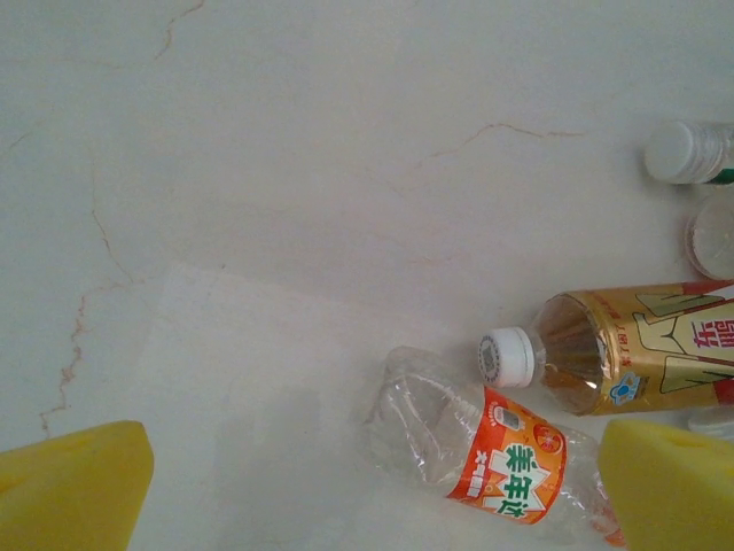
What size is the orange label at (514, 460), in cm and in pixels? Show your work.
Real size ~ 4.5 cm
Opposite edges: (496, 513), (531, 413)
Size in pixels = sqrt((531 - 496)**2 + (513 - 413)**2) = 106 px
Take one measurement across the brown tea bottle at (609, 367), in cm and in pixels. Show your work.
Real size ~ 6.1 cm
Opposite edges: (604, 289), (613, 413)
Size in pixels = sqrt((613 - 604)**2 + (413 - 289)**2) = 124 px
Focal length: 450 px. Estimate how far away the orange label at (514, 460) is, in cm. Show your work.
Distance from the camera = focal length * real size / size in pixels = 450 * 4.5 / 106 = 19.1 cm
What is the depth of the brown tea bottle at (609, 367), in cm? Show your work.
Distance from the camera = focal length * real size / size in pixels = 450 * 6.1 / 124 = 22.1 cm
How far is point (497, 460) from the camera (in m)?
0.192
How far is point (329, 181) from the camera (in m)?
0.278
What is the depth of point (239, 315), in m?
0.246
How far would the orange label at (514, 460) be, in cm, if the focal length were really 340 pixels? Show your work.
Distance from the camera = focal length * real size / size in pixels = 340 * 4.5 / 106 = 14.4 cm
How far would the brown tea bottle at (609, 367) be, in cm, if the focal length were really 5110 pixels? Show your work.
Distance from the camera = focal length * real size / size in pixels = 5110 * 6.1 / 124 = 251.4 cm
